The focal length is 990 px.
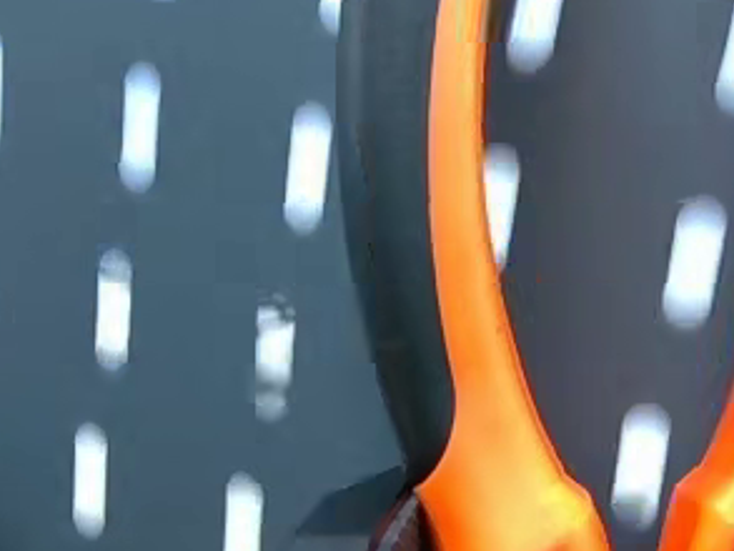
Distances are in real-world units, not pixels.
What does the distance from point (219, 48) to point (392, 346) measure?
0.05 m

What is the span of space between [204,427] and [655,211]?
58 mm

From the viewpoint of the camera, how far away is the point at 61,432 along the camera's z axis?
12.7cm

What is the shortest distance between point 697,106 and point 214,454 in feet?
0.22

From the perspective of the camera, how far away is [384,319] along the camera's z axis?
3.33 inches

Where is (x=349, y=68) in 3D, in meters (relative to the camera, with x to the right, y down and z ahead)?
(-0.001, -0.017, 0.086)

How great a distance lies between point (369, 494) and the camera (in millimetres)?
86

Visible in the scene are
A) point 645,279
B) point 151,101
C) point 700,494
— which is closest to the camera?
point 700,494

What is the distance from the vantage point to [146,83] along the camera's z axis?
12.3cm

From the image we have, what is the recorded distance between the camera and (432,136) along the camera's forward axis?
0.08 m

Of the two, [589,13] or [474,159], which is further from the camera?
[589,13]

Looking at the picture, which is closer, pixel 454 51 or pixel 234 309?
pixel 454 51

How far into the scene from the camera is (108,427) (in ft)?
0.41

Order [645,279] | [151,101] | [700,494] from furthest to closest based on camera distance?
1. [151,101]
2. [645,279]
3. [700,494]

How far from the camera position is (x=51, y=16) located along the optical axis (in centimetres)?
12.8

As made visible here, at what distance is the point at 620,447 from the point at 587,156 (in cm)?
3.1

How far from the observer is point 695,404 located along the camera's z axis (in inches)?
3.94

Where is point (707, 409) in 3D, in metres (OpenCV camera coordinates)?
(0.036, 0.014, 0.099)

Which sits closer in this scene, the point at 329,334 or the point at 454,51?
the point at 454,51

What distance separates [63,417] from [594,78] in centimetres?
7.5

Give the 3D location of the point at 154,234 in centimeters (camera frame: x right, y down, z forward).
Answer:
(-2.4, -0.4, 12.3)

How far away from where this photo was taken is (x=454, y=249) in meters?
0.08

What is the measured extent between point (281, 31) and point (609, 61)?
3.7 centimetres
